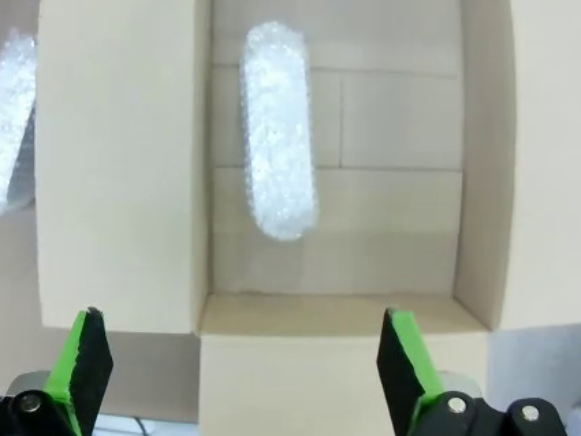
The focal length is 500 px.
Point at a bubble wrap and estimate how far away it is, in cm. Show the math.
Position in the image: (276, 112)
Endpoints: (270, 23), (284, 239)
Apparent size = sqrt((284 - 270)^2 + (239 - 23)^2) = 216 px
Actual size: about 17.1 cm
Depth = focal length * actual size / apparent size = 500 * 17.1 / 216 = 39.6 cm
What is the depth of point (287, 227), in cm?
38.2
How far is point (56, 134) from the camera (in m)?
0.356
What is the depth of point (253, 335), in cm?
37.8
